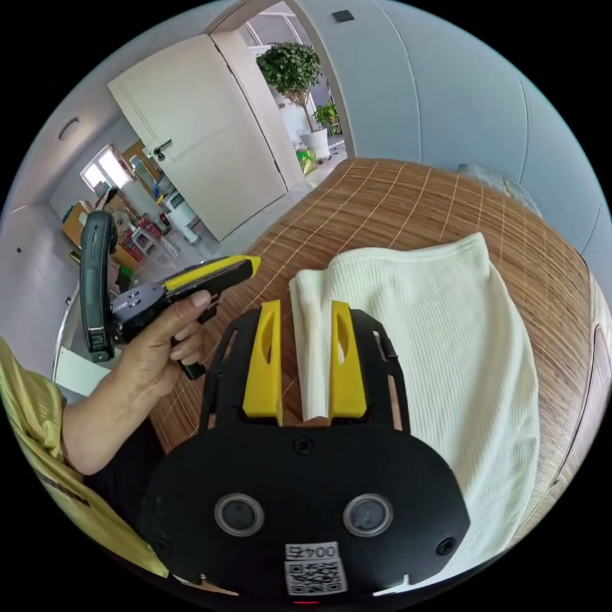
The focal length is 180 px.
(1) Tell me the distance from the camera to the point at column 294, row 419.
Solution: 180 millimeters
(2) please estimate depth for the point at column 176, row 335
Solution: 143 millimeters
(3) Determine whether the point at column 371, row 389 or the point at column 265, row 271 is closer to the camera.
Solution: the point at column 371, row 389
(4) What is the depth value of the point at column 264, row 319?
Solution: 97 millimeters
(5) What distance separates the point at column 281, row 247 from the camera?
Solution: 302 millimeters
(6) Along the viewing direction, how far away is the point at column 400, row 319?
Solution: 187 millimeters
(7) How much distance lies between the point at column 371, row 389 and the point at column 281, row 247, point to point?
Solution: 286 millimeters
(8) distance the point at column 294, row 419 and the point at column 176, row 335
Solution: 154 millimeters
